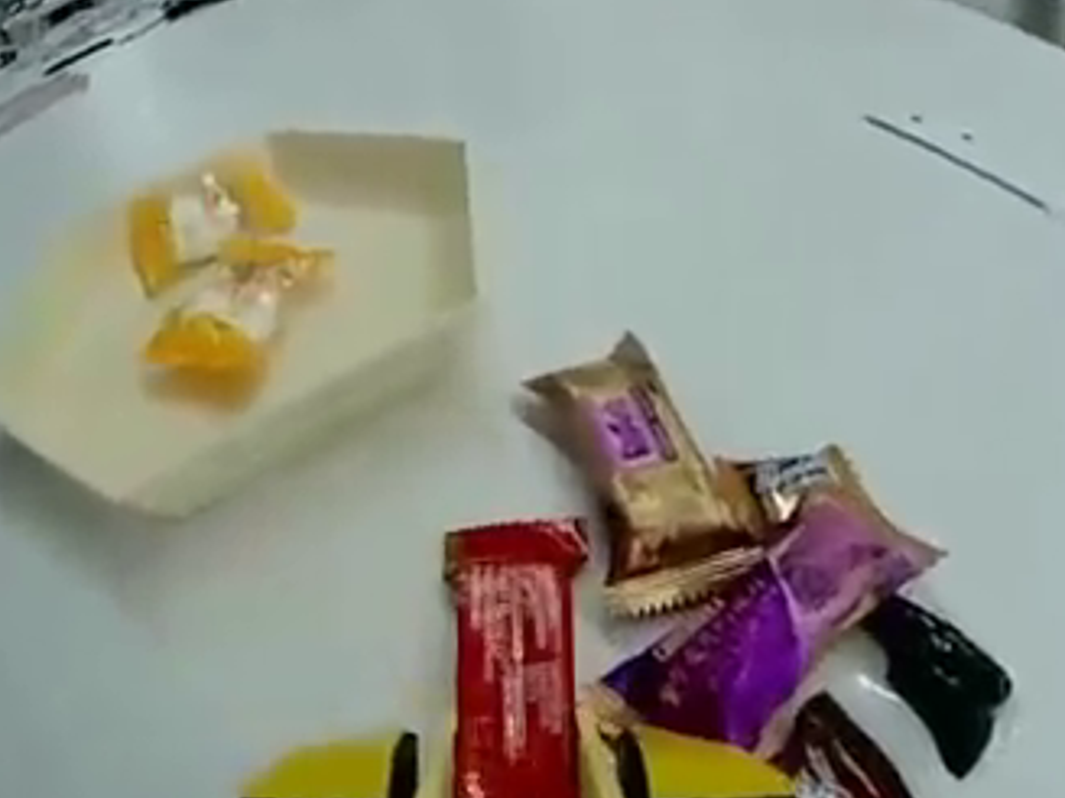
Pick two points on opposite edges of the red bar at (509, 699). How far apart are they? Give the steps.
Actual size ≈ 2.4 cm
Opposite edges: (456, 699), (573, 699)
Size in pixels = 573 - 456 = 117 px
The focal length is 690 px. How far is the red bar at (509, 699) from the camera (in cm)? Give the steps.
Distance = focal length × actual size / size in pixels = 690 × 2.4 / 117 = 14.2 cm
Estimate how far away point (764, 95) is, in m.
0.375
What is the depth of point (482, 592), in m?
0.152
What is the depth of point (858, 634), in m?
0.149
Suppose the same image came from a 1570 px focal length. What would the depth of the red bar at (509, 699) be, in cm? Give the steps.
Distance = focal length × actual size / size in pixels = 1570 × 2.4 / 117 = 32.2 cm
